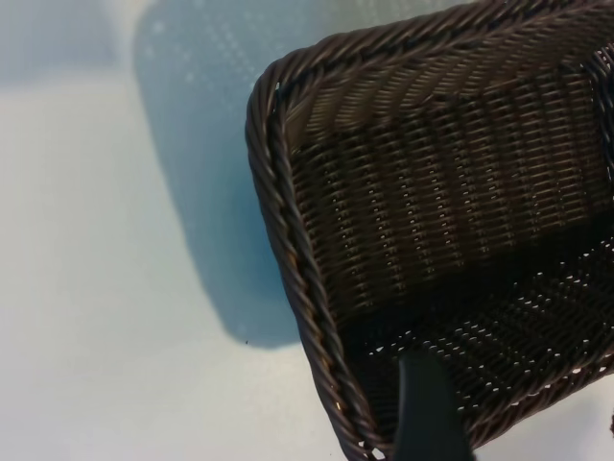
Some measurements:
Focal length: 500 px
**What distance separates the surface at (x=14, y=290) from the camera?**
The camera is 278 millimetres from the surface at (x=14, y=290).

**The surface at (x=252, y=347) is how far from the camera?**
Roughly 336 millimetres from the viewpoint.

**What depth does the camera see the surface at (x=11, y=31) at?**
It's roughly 260 millimetres from the lens.

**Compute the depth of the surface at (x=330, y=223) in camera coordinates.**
Somewhere near 327 millimetres.

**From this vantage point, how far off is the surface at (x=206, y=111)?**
The camera is 304 millimetres from the surface at (x=206, y=111).

